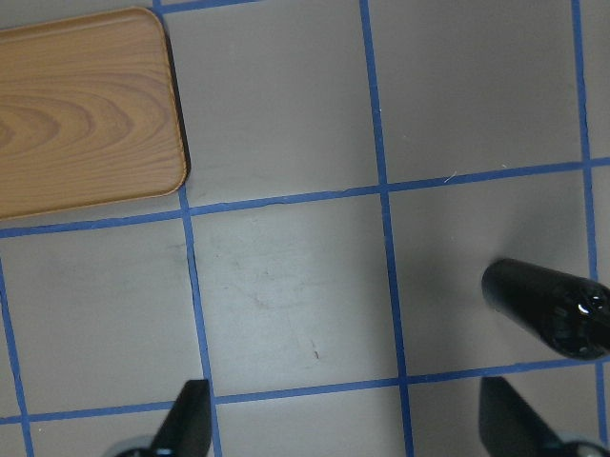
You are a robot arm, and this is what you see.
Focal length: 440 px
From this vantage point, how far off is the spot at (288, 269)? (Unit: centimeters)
roughly 53.9 cm
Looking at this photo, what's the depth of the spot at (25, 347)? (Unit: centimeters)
roughly 55.4 cm
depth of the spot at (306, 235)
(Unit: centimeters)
roughly 53.5 cm
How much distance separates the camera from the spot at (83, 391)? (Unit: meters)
roughly 0.557 m
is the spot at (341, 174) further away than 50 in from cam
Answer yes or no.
no
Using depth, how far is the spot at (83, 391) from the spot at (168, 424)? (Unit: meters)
roughly 0.528 m
